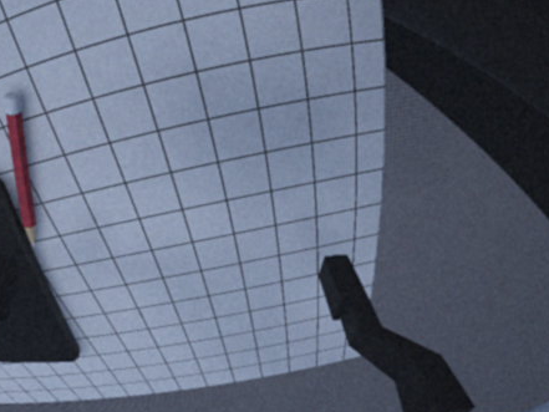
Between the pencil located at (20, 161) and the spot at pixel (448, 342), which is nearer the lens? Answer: the pencil located at (20, 161)
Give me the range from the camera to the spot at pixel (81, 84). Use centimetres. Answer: 15.0 centimetres
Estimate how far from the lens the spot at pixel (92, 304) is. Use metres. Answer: 0.226 metres
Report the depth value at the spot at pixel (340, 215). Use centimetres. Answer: 22.1 centimetres
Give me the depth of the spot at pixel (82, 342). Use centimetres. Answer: 24.7 centimetres
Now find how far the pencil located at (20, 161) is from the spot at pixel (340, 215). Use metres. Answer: 0.160 metres
